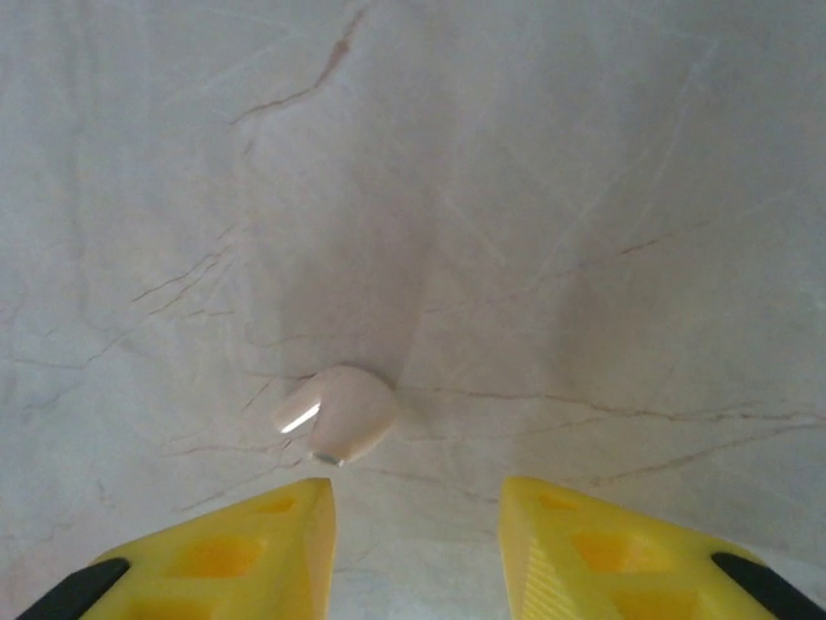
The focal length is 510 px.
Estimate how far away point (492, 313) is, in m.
0.082
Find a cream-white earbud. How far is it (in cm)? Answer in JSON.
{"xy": [336, 413], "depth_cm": 9.8}
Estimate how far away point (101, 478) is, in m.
0.159
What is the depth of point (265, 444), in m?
0.120
